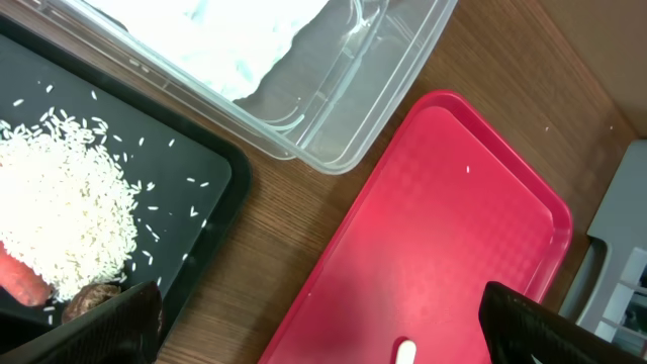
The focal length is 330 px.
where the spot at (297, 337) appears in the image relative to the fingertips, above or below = below
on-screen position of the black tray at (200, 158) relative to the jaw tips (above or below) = above
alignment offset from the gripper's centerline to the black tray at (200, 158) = left 9.7 centimetres, down 2.4 centimetres
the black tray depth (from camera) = 25.8 centimetres
